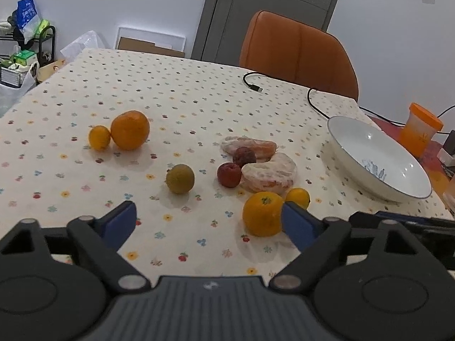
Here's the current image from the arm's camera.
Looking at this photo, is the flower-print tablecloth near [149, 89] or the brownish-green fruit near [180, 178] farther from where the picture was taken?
The flower-print tablecloth is further away.
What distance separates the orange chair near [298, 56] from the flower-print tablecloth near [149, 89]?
Estimated: 21.9 inches.
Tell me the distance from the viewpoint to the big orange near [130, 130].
I'd say 9.9 inches.
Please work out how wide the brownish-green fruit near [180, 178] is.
I'd estimate 1.0 inches.
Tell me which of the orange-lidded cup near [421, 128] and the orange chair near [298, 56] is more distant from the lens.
It would be the orange chair.
